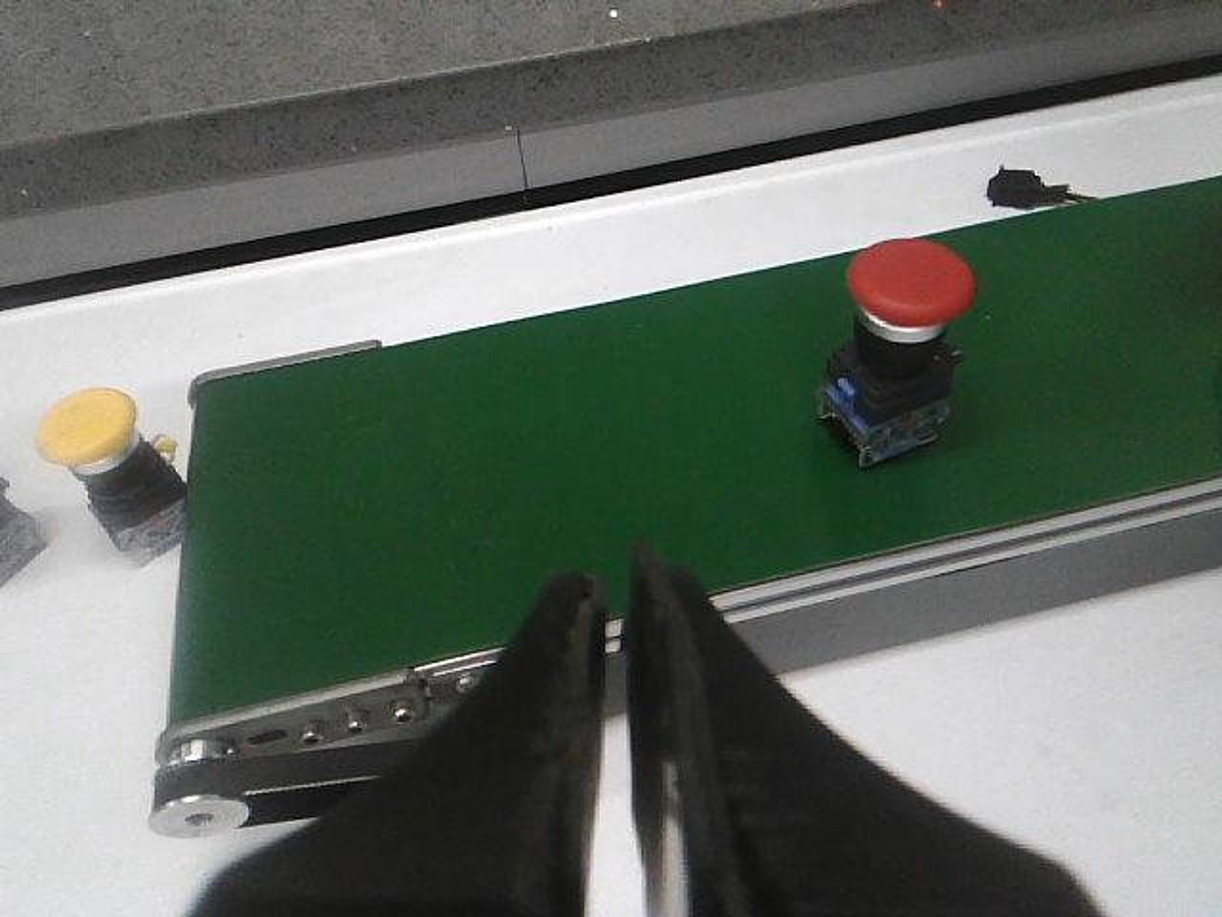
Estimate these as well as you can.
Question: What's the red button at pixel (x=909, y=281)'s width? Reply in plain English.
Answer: Looks like 0.04 meters.

